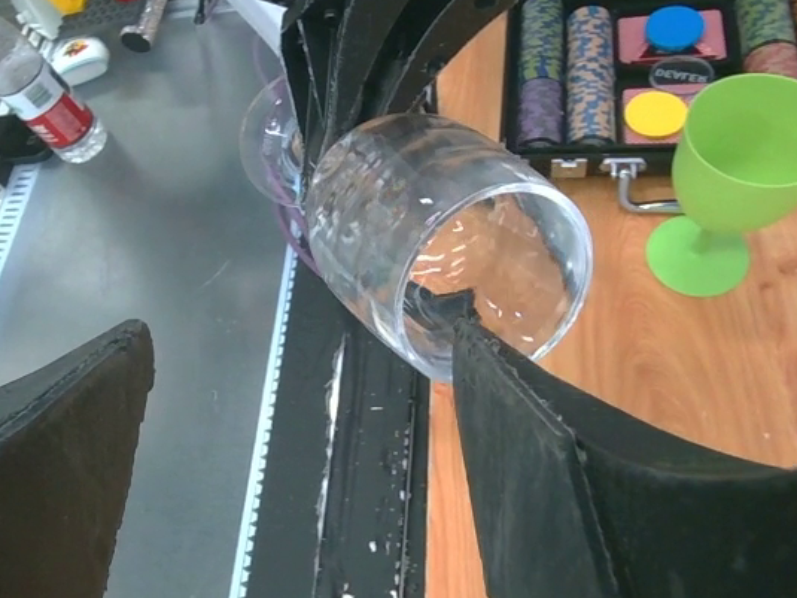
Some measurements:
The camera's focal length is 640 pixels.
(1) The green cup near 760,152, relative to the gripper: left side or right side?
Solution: That's right.
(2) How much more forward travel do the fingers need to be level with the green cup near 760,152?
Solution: 9.5 inches in the pointing direction.
